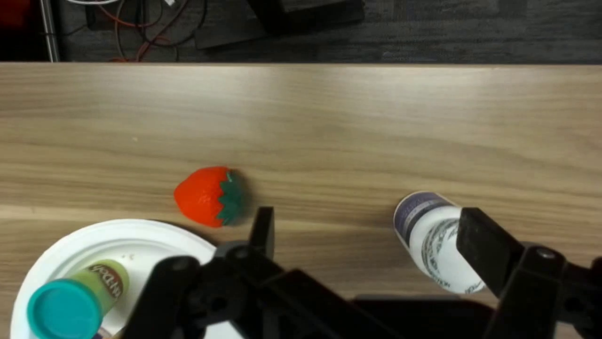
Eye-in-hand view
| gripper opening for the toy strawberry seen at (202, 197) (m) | 0.049 |
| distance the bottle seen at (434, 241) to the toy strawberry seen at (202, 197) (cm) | 15.2 |
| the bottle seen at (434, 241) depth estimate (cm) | 19.1 |
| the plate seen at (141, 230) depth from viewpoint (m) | 0.270 |
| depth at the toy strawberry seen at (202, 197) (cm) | 24.0 |
